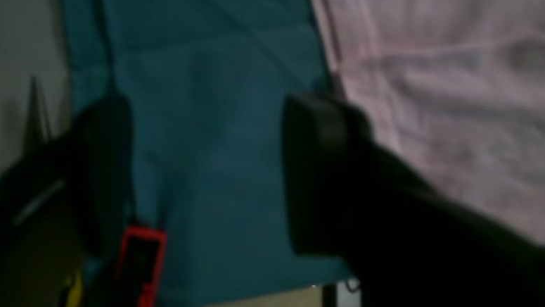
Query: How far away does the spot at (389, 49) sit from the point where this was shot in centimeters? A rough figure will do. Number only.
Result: 28
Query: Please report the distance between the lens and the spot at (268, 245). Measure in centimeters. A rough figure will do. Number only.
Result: 26
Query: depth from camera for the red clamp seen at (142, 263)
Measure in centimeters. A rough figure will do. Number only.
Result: 24
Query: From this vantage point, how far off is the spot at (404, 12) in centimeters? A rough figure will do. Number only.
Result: 28
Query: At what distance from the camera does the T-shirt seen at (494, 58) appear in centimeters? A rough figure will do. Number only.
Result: 28
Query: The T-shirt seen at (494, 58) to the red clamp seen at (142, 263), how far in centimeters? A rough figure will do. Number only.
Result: 28
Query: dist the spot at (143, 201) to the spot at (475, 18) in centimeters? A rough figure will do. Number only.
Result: 26
